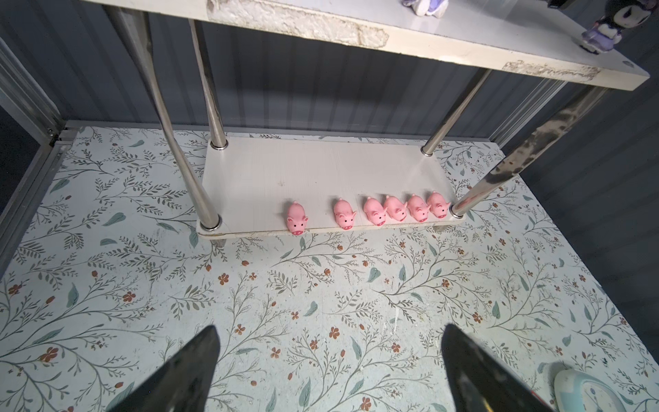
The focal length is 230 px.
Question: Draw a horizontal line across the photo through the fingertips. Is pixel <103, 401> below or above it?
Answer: Below

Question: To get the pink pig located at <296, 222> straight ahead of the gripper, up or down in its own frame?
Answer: Down

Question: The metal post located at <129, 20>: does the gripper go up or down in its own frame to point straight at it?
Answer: Up

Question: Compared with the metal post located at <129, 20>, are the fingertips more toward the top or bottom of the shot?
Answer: Bottom

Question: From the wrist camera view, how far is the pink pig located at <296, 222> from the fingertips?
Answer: Approximately 27.1 cm

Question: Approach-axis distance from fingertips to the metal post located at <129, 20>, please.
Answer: Approximately 11.0 cm

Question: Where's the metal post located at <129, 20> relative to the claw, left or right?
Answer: Left

